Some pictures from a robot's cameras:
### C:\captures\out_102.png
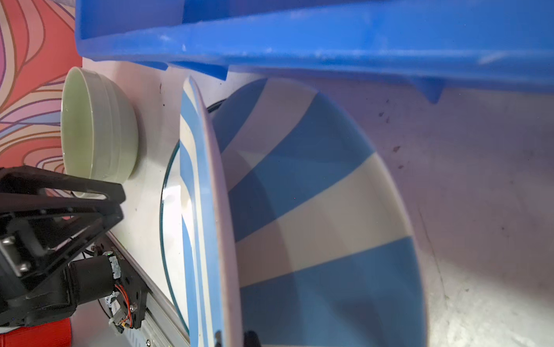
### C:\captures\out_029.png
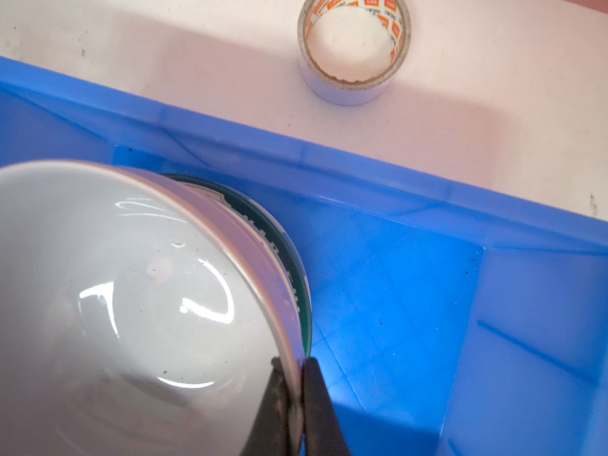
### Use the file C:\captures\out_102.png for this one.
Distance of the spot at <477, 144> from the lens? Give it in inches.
about 5.4 inches

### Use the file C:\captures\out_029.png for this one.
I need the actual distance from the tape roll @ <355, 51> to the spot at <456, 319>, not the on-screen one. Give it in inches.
about 9.3 inches

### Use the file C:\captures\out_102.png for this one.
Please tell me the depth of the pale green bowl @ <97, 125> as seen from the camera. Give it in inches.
about 10.6 inches

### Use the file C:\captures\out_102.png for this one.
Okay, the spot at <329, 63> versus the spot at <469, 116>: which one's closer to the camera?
the spot at <329, 63>

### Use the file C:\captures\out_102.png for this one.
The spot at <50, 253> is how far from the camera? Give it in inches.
about 6.5 inches

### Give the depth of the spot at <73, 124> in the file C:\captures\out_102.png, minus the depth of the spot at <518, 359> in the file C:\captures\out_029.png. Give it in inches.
7.1 inches

